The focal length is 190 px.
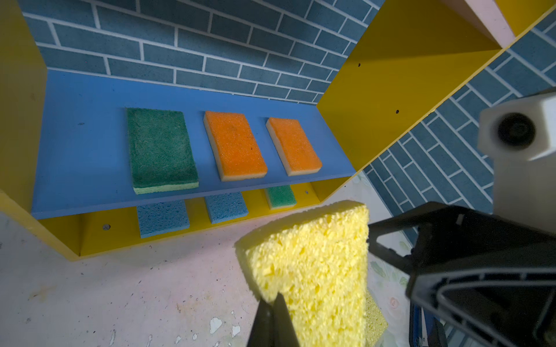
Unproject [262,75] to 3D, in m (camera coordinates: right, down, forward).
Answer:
(-0.024, -0.301, 0.547)

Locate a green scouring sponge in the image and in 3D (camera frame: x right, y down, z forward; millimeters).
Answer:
[161,150], at (-138, -46, 245)

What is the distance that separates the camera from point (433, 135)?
1.952 ft

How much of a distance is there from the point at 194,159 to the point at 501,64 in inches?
28.83

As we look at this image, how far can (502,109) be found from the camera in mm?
110

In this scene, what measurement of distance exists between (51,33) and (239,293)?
52.2cm

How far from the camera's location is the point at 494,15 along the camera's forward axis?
0.189 m

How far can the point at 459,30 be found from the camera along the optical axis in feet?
0.907

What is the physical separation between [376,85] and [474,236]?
34.4 centimetres

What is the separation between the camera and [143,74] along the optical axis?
0.428m

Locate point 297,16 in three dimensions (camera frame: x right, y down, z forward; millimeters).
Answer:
(62, -381, 458)

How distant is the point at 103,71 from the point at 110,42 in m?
0.062

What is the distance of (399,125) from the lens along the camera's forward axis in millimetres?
354

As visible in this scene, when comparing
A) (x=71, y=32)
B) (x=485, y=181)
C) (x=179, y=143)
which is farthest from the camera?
(x=485, y=181)

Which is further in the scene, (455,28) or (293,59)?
(293,59)

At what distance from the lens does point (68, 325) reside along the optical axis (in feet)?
0.828

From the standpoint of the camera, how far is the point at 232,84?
53.3 centimetres

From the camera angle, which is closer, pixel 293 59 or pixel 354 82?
pixel 354 82
